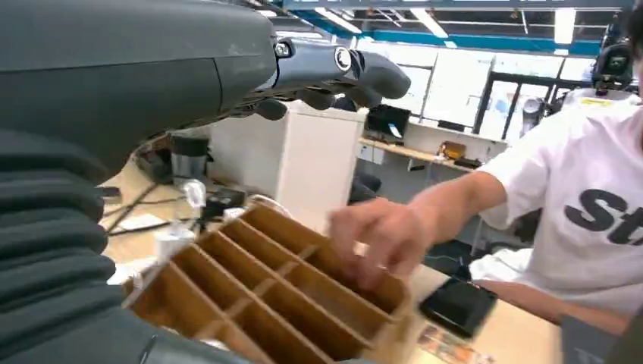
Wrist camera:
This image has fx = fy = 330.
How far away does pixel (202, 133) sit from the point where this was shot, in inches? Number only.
29.4
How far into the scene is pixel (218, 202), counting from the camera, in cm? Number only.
67.0
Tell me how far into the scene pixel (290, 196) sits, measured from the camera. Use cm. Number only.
58.5
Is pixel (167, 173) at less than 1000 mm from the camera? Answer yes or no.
yes
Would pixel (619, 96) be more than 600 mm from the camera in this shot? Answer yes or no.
yes
